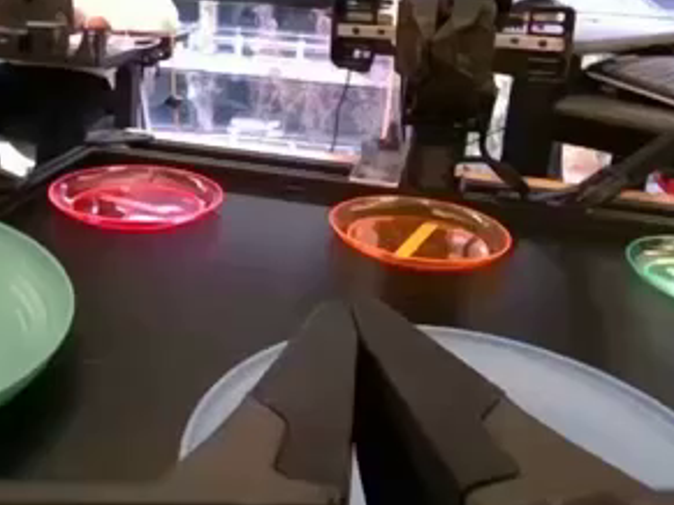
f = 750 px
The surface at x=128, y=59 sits 235.0 cm from the camera.
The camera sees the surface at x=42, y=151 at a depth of 254.8 cm.
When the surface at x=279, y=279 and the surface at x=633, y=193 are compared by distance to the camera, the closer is the surface at x=279, y=279.
